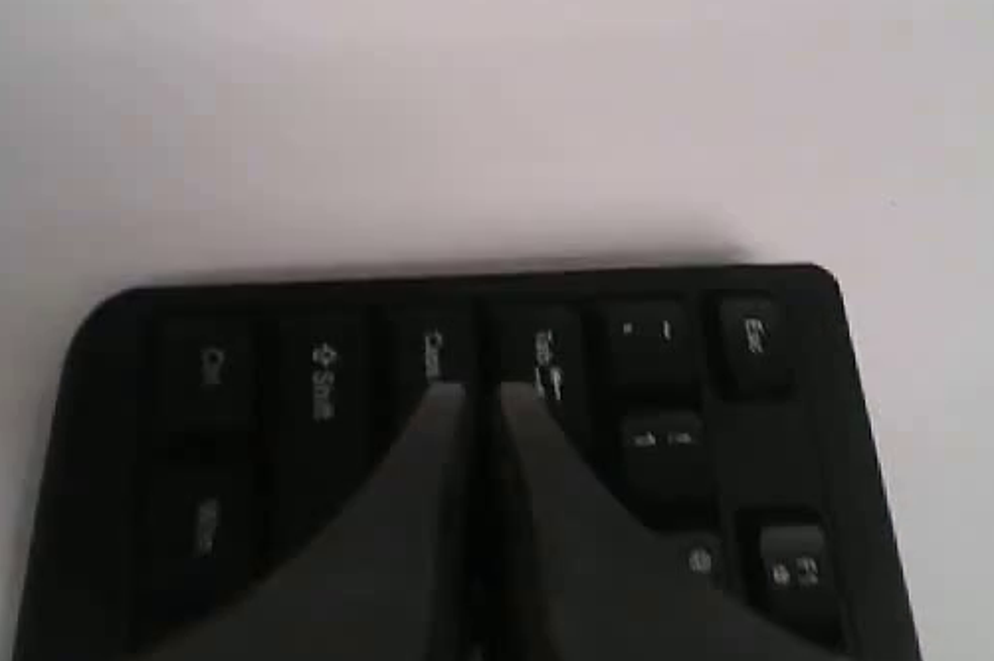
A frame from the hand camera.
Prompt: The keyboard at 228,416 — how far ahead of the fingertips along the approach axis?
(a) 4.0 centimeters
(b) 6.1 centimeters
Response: a

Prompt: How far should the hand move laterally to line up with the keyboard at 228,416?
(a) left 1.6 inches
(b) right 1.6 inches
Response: a

